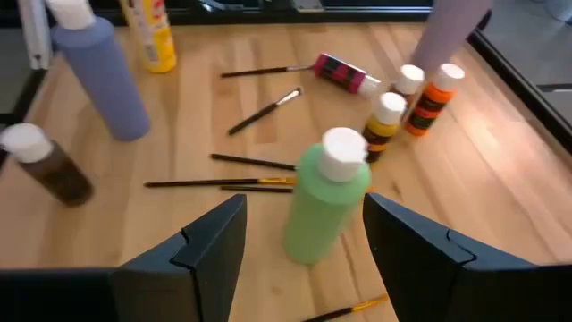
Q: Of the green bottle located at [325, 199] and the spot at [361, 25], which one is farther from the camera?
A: The spot at [361, 25].
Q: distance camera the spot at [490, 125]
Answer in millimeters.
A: 429 mm.
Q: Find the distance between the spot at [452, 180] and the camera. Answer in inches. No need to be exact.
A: 14 in.
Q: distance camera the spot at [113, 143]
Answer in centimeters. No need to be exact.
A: 36 cm.
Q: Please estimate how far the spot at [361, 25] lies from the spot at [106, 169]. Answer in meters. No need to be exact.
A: 0.50 m.
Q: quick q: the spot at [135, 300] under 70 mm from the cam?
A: Yes.
